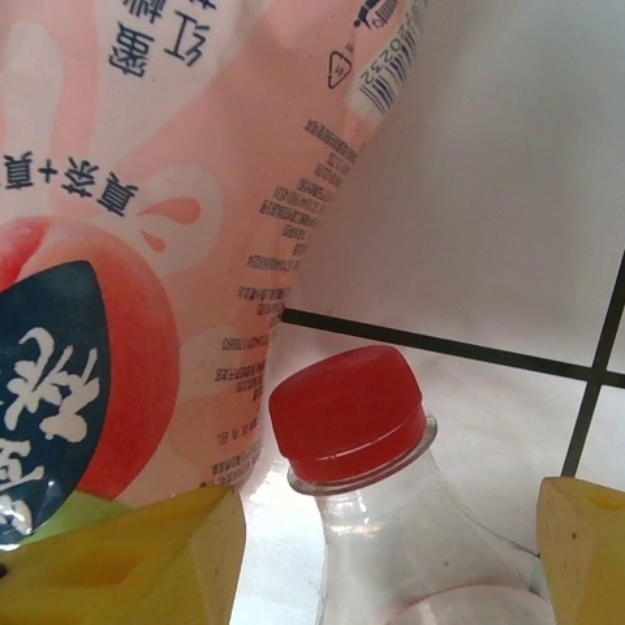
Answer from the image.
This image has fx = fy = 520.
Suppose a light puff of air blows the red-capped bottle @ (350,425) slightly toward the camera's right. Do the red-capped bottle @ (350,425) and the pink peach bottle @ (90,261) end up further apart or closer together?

further apart

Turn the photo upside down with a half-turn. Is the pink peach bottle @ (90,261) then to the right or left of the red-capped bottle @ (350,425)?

right

